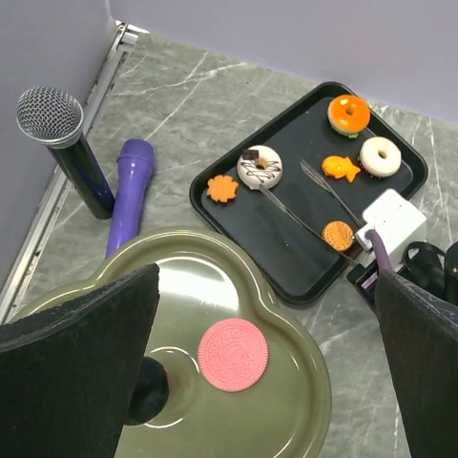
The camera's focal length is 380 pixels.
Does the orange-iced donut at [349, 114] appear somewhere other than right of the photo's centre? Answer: no
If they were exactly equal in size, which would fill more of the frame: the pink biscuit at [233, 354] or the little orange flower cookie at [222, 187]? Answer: the pink biscuit
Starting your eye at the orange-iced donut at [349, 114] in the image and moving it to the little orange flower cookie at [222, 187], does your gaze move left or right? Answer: left
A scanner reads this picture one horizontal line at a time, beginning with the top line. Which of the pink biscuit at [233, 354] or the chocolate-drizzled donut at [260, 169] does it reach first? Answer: the chocolate-drizzled donut
